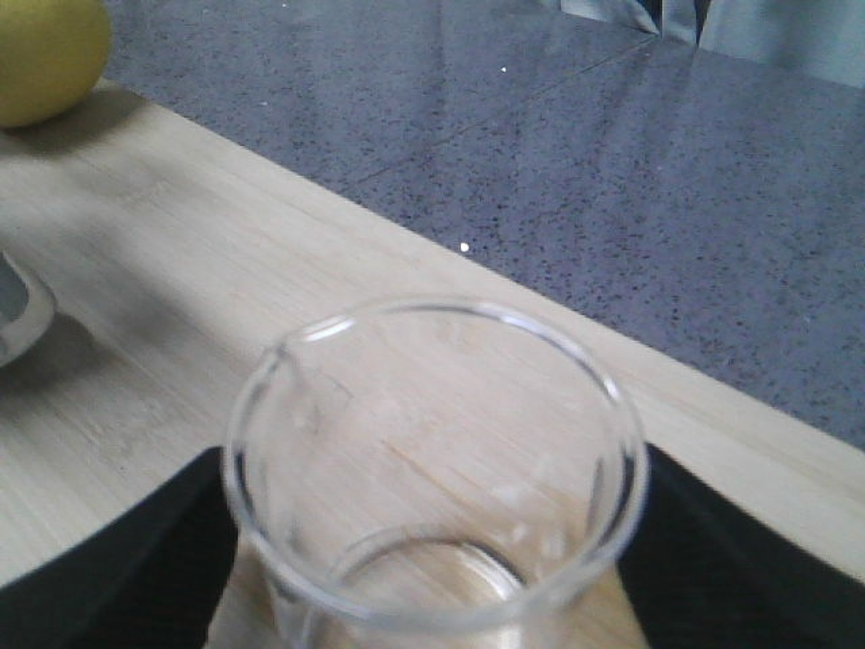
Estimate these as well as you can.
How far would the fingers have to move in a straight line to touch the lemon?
23.4 cm
